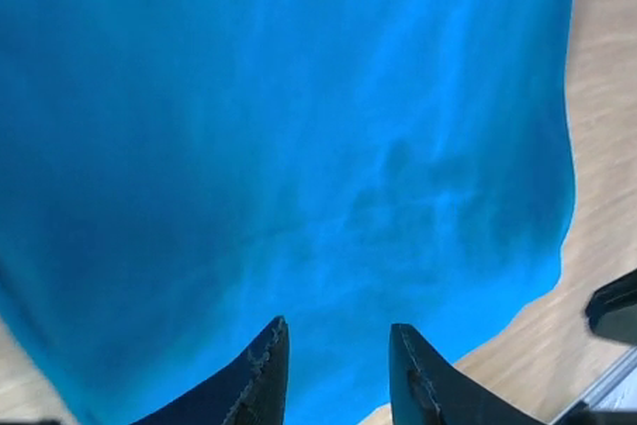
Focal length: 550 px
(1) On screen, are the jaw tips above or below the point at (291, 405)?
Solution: above
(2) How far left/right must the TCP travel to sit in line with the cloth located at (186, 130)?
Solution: left: 4.2 cm
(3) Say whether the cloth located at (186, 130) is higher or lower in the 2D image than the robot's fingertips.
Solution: higher
